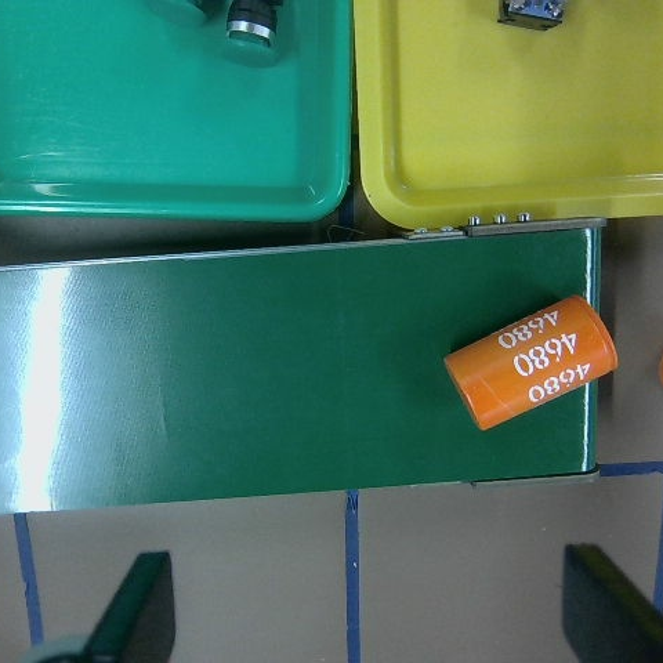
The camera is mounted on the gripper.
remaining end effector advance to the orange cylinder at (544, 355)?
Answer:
7.7 inches
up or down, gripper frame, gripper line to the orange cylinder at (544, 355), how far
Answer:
up: 1.1 inches
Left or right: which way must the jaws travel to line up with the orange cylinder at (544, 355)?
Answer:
right
